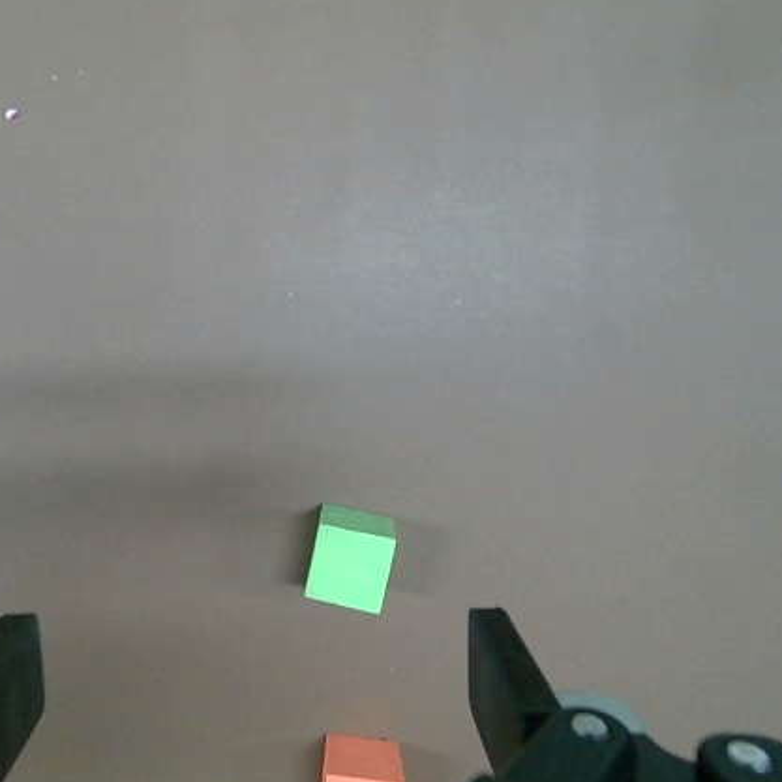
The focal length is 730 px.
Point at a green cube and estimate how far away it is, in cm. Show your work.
Location: (349, 559)
Endpoints: (340, 607), (362, 510)
Size in pixels = √((362 - 340)² + (607 - 510)²) = 99 px
True size ≈ 7.8 cm
Distance = focal length × true size / size in pixels = 730 × 7.8 / 99 = 57.5 cm
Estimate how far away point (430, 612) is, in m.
0.611
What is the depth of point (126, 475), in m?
0.607
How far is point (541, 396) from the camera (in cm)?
59.7
